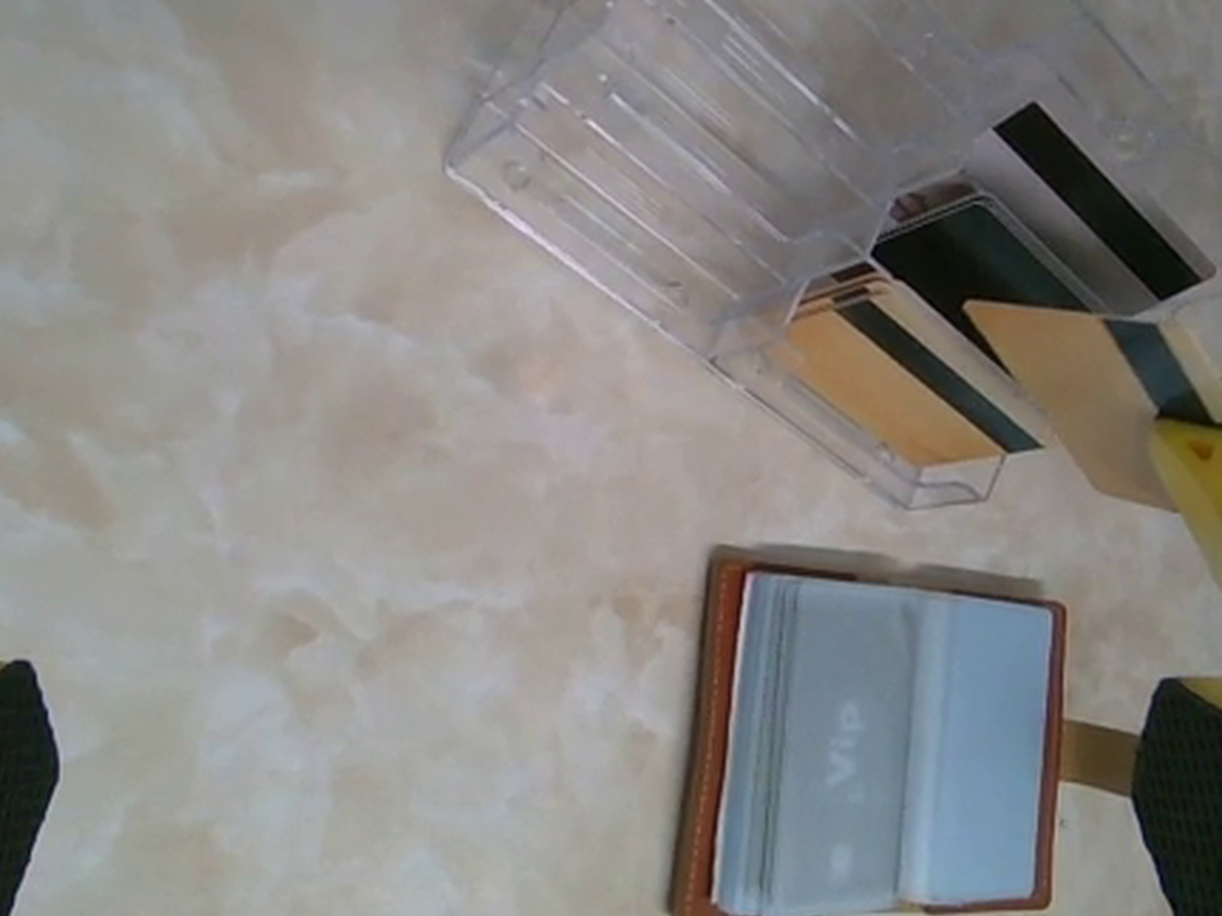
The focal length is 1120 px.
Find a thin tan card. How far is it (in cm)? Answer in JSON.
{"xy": [1073, 378], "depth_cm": 26.6}
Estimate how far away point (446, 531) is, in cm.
28.7
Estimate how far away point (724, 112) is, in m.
0.347
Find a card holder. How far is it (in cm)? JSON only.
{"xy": [832, 112], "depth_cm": 37.1}
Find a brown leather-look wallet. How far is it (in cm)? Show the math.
Position in the image: (874, 778)
Edge pixels: (858, 913), (889, 577)
Apparent span = sqrt((889 - 858)**2 + (913 - 577)**2) = 337 px
Actual span ~ 10.0 cm
Depth = focal length * actual span / apparent span = 1120 * 10.0 / 337 = 33.2 cm
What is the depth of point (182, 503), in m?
0.253
